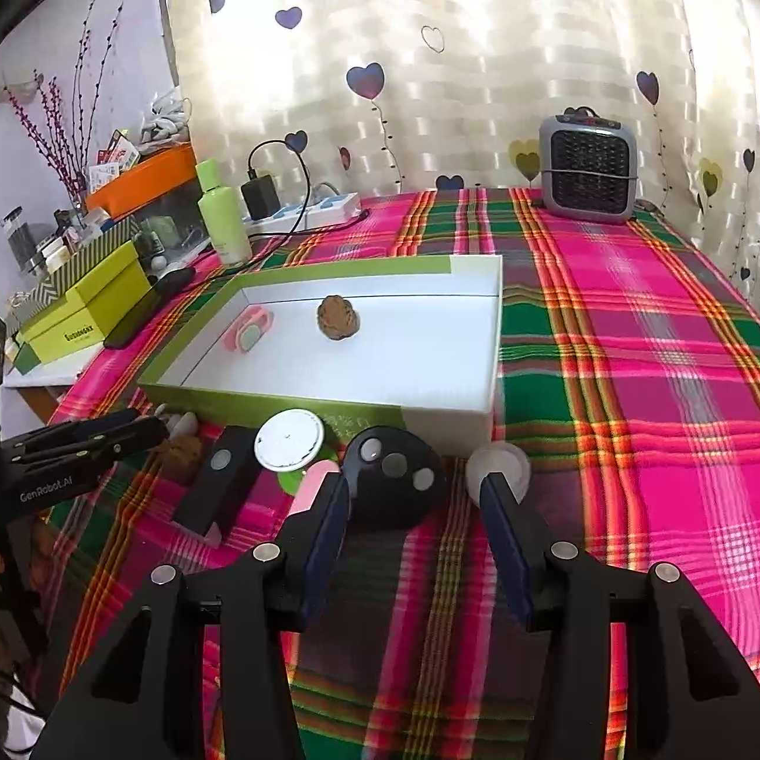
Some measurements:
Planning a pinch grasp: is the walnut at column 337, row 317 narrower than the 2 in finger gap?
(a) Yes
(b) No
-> a
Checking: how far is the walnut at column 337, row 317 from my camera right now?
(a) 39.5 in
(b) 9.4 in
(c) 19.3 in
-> b
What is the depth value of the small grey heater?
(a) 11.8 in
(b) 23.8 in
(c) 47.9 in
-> a
